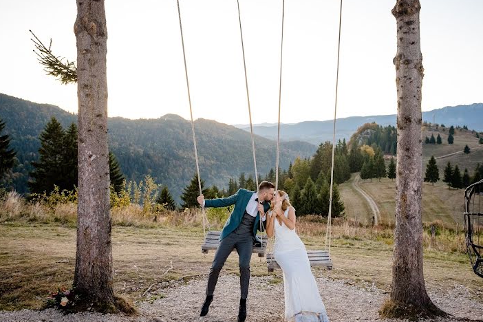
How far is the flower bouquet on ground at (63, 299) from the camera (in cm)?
428.1
